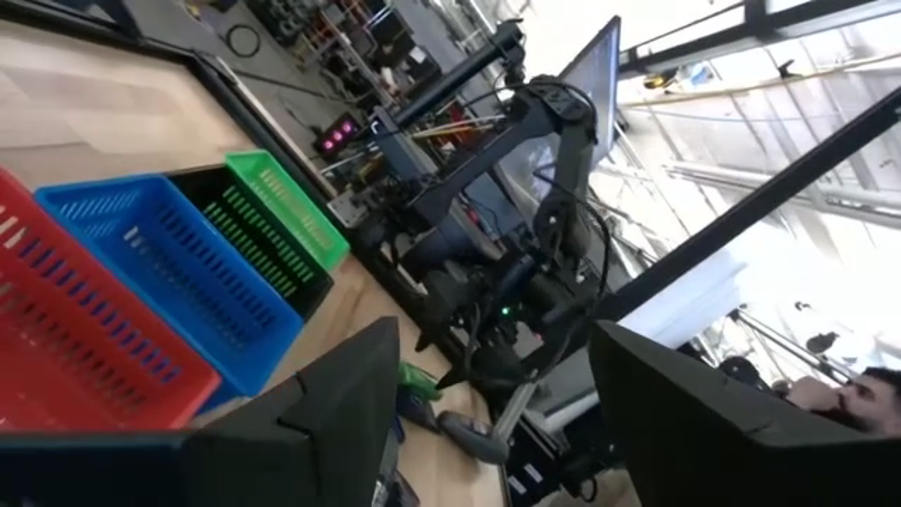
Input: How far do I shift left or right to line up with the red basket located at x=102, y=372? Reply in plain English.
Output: About 20.4 cm to the left, I think.
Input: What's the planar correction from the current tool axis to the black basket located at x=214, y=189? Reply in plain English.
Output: Shift 25.3 cm to the left and 3.6 cm down.
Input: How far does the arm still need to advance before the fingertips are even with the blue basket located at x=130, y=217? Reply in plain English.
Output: Roughly 23.3 cm.
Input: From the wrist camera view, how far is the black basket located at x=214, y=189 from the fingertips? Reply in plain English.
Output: Roughly 43.8 cm.
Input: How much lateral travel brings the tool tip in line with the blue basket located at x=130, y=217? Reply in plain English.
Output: 25.6 cm to the left.
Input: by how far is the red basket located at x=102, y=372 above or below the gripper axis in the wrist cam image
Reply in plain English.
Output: About 8.8 cm down.
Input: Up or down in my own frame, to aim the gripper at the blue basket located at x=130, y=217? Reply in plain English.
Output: In the gripper's frame, the vertical direction toward the blue basket located at x=130, y=217 is down.
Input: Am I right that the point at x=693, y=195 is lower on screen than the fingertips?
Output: No.
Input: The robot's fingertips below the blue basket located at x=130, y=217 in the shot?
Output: Yes.
